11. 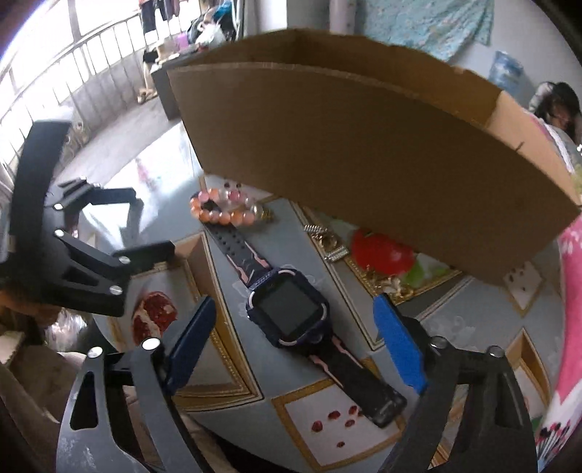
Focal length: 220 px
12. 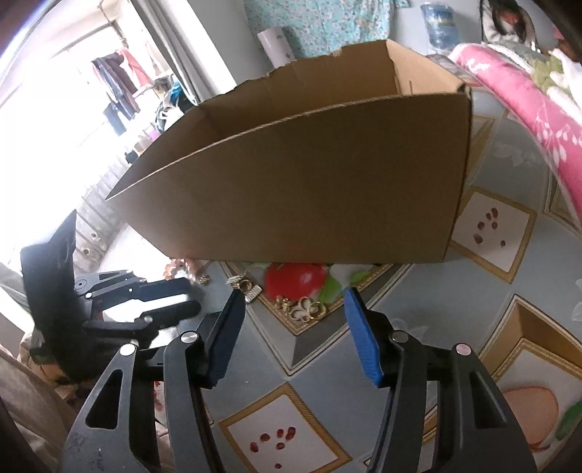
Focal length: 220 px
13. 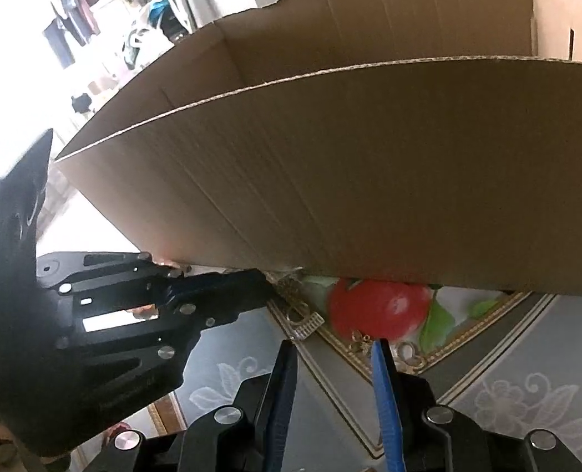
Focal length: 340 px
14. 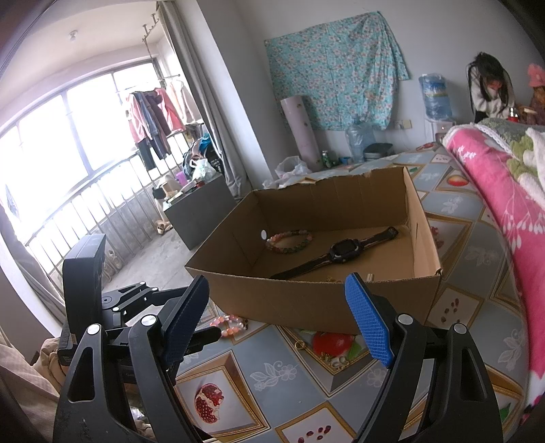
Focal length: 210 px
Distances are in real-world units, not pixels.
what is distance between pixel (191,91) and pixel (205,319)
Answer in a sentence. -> A straight line from pixel (191,91) to pixel (205,319) would be 72.3in long.
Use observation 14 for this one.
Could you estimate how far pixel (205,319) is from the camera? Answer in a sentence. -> From the lens, pixel (205,319) is about 12.4in away.
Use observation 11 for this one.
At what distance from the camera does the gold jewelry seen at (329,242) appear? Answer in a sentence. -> From the lens, the gold jewelry seen at (329,242) is about 6.5in away.
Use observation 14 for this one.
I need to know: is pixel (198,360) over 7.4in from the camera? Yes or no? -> yes
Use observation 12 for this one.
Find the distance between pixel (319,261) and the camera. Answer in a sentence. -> The estimated depth of pixel (319,261) from the camera is 6.4in.
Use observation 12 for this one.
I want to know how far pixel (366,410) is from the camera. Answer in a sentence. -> The picture puts pixel (366,410) at a depth of 3.7in.
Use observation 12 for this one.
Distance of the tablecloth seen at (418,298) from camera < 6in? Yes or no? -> yes
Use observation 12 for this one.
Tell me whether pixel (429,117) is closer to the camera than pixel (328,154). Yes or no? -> yes
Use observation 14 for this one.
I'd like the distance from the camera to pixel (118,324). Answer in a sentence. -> The distance between the lens and pixel (118,324) is 5.5in.
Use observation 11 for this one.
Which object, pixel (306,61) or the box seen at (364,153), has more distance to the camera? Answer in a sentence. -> Comparing how far pixel (306,61) and the box seen at (364,153) are from the camera, the farther is pixel (306,61).
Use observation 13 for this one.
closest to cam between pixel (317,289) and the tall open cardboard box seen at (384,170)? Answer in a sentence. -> Comparing how far pixel (317,289) and the tall open cardboard box seen at (384,170) are from the camera, the nearer is the tall open cardboard box seen at (384,170).
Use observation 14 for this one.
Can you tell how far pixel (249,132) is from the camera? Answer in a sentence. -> Pixel (249,132) appears at a camera distance of 65.2in.
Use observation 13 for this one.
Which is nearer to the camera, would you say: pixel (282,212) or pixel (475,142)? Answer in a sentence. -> From the camera's viewpoint, the closer of pixel (282,212) and pixel (475,142) is pixel (475,142).
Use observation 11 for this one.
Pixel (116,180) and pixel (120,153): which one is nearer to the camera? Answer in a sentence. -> In the comparison between pixel (116,180) and pixel (120,153), the closer to the camera is pixel (116,180).
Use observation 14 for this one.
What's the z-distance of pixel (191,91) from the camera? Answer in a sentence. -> Seen from the camera, pixel (191,91) lies at a depth of 56.4in.
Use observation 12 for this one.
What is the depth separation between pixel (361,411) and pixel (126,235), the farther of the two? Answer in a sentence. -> Pixel (126,235) is farther from the camera than pixel (361,411) by 61.1in.
